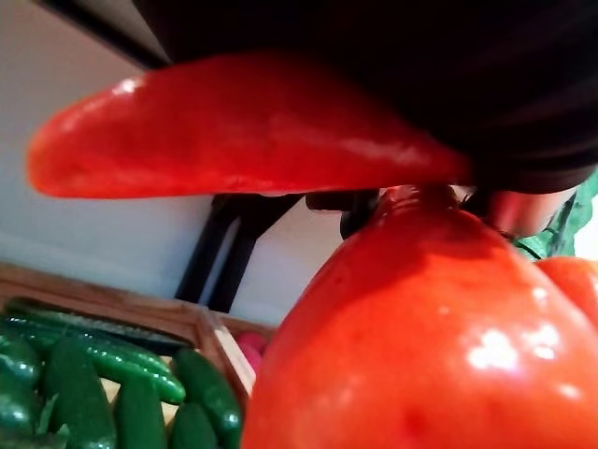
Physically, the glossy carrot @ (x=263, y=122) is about 8.5 cm in length.
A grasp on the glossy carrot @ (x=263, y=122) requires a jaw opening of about 3.1 cm.
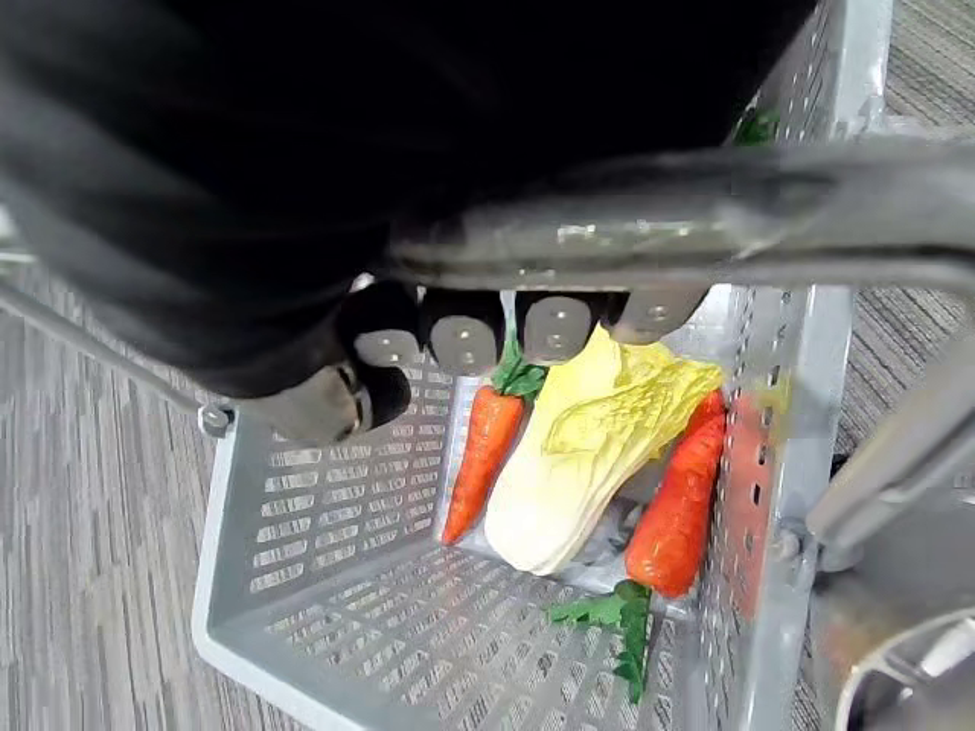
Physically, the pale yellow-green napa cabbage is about 18.5 cm in length.
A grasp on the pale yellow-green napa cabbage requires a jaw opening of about 7.8 cm.
